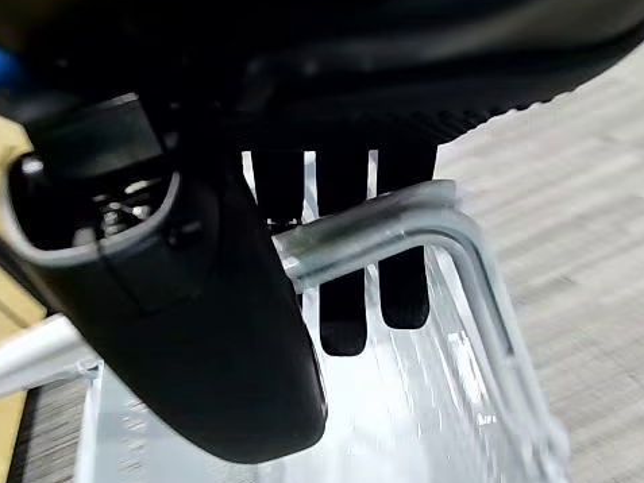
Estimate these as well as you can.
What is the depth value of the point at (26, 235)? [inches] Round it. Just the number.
2
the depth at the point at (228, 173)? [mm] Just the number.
64
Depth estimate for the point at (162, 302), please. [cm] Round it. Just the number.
6
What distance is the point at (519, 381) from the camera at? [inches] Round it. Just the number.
5
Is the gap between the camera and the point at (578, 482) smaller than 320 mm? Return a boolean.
false
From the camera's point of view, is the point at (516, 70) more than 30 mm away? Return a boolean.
true
